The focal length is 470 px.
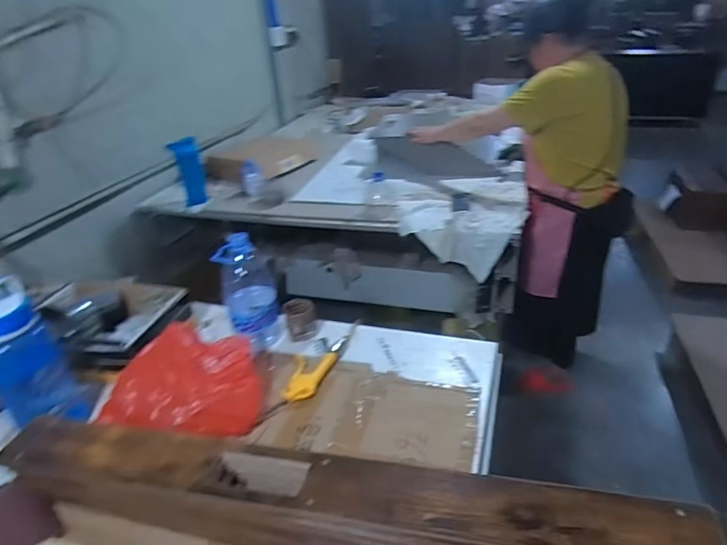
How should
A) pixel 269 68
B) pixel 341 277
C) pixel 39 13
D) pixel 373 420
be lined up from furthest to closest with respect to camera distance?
1. pixel 269 68
2. pixel 341 277
3. pixel 39 13
4. pixel 373 420

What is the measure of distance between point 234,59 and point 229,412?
1843mm

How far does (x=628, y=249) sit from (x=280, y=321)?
2.269 m

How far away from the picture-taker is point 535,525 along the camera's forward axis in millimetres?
507

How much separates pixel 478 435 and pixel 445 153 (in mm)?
1259

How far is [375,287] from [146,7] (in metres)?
1.332

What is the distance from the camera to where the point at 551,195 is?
1.441 m

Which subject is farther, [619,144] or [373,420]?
[619,144]

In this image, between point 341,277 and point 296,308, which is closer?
point 296,308

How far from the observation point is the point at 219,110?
2123mm

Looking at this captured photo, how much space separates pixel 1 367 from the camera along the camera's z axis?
76.6 cm

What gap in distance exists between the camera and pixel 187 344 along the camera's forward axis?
2.795ft

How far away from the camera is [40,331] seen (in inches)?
31.64

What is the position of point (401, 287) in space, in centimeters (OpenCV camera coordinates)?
(18.2, 6.9, 217.9)

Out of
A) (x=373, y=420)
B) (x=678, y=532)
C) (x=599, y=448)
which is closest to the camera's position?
(x=678, y=532)

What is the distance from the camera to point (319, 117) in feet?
8.772

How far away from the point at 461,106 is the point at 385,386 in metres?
2.126

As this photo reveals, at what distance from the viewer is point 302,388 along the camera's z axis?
87.6 centimetres

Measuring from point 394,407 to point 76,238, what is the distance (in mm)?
1181

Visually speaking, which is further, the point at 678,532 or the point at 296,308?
the point at 296,308

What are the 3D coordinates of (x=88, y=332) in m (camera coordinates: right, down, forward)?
(-0.583, 0.129, 1.048)

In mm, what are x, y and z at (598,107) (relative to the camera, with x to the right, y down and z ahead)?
(684, -477, 1315)

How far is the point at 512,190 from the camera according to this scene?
1.570 metres
